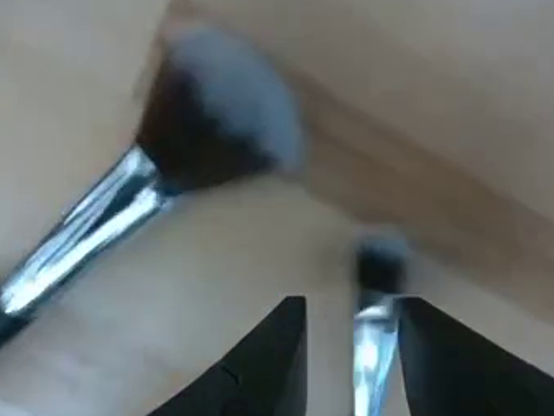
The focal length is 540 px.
[INFO] alignment offset from the gripper axis to the ferrule seen at (370,342): 0.005 metres to the right / 0.014 metres down
[INFO] approach-axis distance from the fingertips to the ferrule seen at (370,342): 0.011 metres
[INFO] the fluffy-headed brush seen at (206,119) distance from fingertips: 0.049 metres
